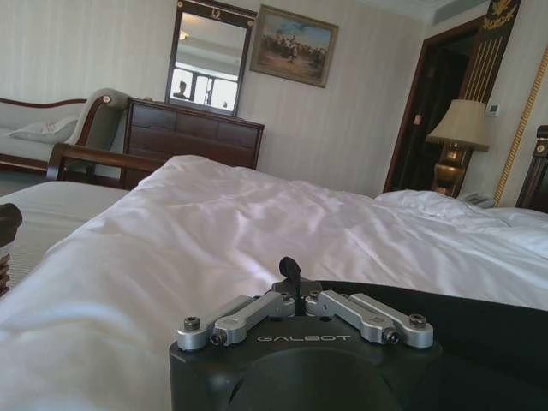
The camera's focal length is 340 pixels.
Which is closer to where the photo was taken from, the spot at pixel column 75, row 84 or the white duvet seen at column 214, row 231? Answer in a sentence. Of the two, the spot at pixel column 75, row 84 and the white duvet seen at column 214, row 231, the one nearest the camera is the white duvet seen at column 214, row 231.
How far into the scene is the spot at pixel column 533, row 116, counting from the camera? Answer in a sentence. The spot at pixel column 533, row 116 is at a depth of 2.20m.
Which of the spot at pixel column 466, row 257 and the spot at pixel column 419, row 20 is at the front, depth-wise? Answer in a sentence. In the depth comparison of the spot at pixel column 466, row 257 and the spot at pixel column 419, row 20, the closer one is the spot at pixel column 466, row 257.
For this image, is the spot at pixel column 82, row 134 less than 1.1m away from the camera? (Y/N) N.
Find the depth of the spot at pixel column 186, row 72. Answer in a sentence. Measured from the camera, the spot at pixel column 186, row 72 is 3.22m away.
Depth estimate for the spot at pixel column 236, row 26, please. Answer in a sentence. The camera's distance to the spot at pixel column 236, row 26 comes out to 3.19m.
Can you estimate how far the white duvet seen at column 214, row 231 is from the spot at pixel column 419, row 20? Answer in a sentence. The white duvet seen at column 214, row 231 lies at a distance from the spot at pixel column 419, row 20 of about 3.94m.
